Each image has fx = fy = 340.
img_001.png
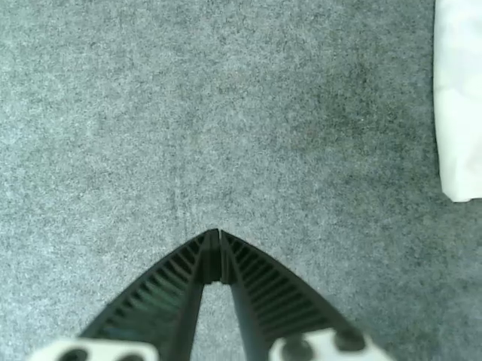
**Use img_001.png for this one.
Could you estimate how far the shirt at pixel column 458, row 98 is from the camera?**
around 245 millimeters

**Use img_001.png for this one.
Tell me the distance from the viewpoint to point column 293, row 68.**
around 255 millimeters

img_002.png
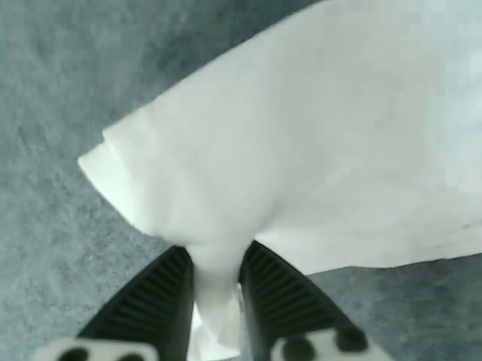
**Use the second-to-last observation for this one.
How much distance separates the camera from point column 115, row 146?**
around 269 millimeters

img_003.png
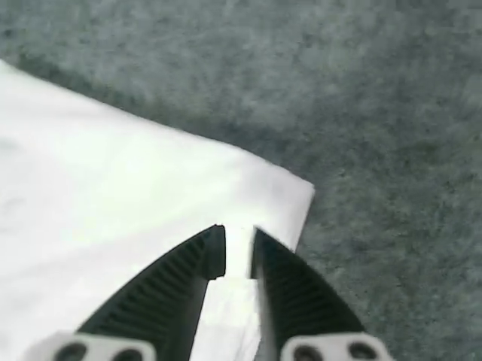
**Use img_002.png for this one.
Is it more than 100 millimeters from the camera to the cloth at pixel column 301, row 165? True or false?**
true

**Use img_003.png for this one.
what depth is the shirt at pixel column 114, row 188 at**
around 187 millimeters

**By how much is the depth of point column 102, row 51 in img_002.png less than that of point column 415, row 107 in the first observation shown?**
82 millimeters

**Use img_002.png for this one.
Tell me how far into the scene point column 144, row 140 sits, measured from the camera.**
around 151 millimeters

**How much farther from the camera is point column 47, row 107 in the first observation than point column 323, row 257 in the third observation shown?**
75 millimeters

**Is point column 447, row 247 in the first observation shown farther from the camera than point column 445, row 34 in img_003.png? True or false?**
true

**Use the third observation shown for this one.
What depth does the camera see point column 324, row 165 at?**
around 190 millimeters

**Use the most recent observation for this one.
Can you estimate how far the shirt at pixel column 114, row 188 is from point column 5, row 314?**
around 100 millimeters

